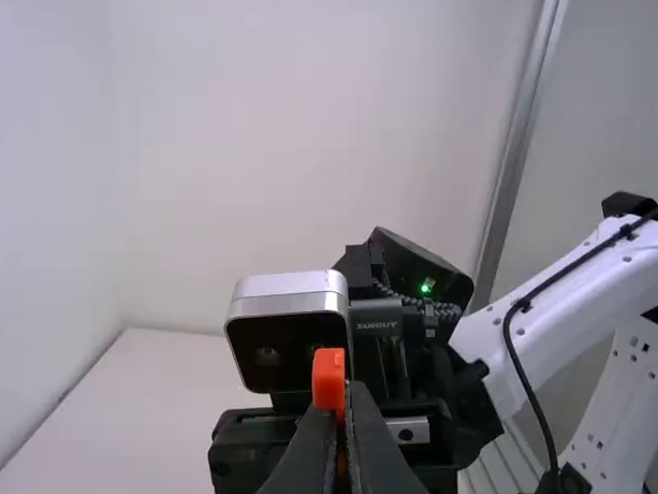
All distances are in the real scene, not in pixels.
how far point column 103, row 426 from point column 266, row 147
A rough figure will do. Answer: 57 centimeters.
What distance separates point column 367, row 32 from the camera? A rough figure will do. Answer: 78 centimeters.
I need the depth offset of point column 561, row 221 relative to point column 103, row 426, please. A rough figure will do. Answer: 17 centimeters.
